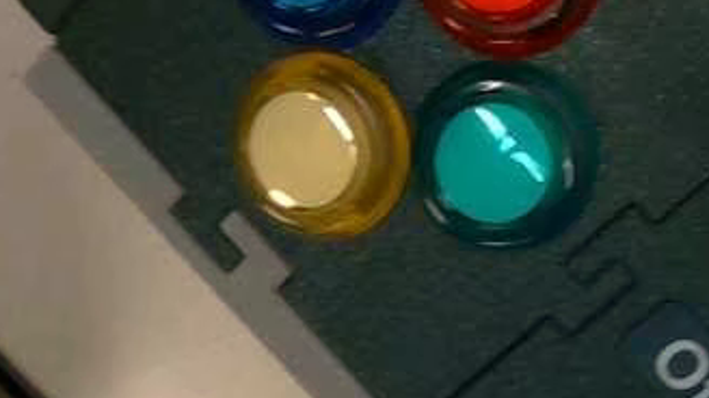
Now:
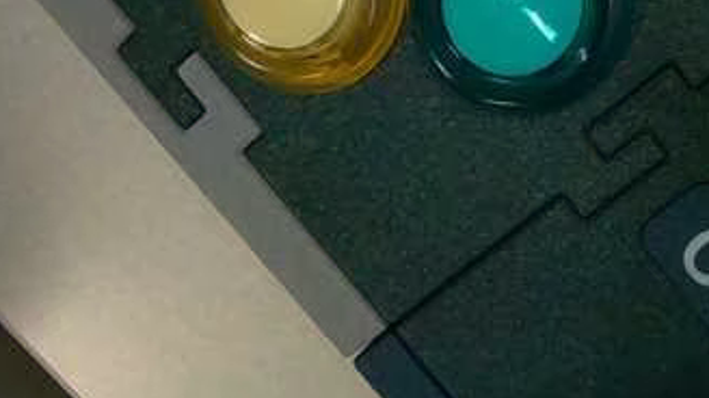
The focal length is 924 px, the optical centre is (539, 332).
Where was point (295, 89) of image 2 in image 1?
[318, 237]
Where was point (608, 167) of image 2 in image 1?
[586, 292]
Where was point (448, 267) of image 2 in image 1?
[454, 380]
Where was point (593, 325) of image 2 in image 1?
out of view
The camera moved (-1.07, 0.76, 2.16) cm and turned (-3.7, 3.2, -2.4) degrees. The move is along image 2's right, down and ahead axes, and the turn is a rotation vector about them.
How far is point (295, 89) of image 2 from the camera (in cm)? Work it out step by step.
Match in image 1: (318, 237)
Lens distortion: small
With the camera's turn undone = (318, 237) rotated by (3.7, -3.2, 2.4) degrees = (266, 164)
Disparity in y = 164 - 89 = 75 px
Pixels from centre = 164 - 332 = -168 px
Depth = (focal length · move down - pixels from centre · move ahead) / disparity = (924 · 0.76 - (-168) · 2.16) / 75 = (702.24 - (-362.88)) / 75 = 1065.12 / 75 = 14.2 cm
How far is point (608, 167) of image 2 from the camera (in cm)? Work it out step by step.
Match in image 1: (586, 292)
Lens distortion: small
With the camera's turn undone = (586, 292) rotated by (3.7, -3.2, 2.4) degrees = (537, 233)
Disparity in x = 537 - 608 = -71 px
Pixels from centre = 537 - 539 = -2 px
Depth = (focal length · move right - pixels from centre · move ahead) / disparity = (924 · (-1.07) - (-2) · 2.16) / (-71) = (-988.68 - (-4.32)) / (-71) = -984.36 / (-71) = 13.9 cm
